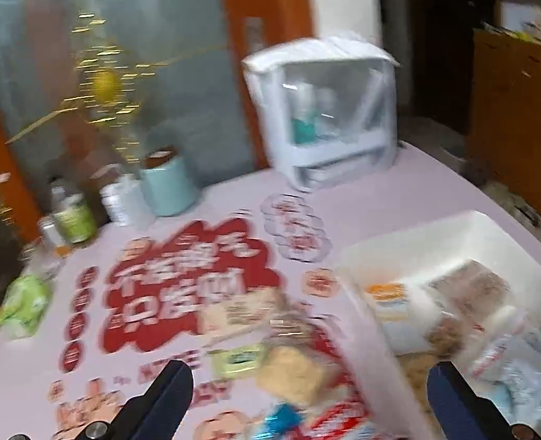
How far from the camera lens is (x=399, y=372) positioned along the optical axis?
0.792 feet

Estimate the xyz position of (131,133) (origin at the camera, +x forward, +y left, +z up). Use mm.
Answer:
(700, 333, 217)

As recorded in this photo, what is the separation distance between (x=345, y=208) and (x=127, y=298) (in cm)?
43.8

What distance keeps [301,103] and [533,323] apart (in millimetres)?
538

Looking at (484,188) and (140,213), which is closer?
(140,213)

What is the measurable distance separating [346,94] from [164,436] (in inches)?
24.80

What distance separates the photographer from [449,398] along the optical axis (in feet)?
0.26

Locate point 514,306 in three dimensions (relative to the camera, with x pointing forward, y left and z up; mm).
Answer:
(337, -336, -105)

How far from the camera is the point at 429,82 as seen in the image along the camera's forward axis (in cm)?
273.5

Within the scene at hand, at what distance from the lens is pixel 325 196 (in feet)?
2.13

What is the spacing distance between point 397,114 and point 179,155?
3053mm

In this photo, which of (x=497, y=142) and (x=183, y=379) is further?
(x=497, y=142)

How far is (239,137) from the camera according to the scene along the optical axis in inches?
30.81

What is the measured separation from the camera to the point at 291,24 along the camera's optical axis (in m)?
0.62

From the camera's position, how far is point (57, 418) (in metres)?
0.34

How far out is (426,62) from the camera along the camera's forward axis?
2635 mm

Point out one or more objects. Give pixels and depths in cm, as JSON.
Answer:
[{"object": "tan cracker pack", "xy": [295, 373], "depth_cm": 31.4}, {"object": "white cabinet", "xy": [329, 113], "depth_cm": 60.7}, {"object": "table", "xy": [412, 186], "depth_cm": 63.2}, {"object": "loose snacks", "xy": [274, 426], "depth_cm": 28.2}, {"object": "mint cup", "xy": [165, 181], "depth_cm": 65.8}]

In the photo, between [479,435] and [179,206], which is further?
[179,206]
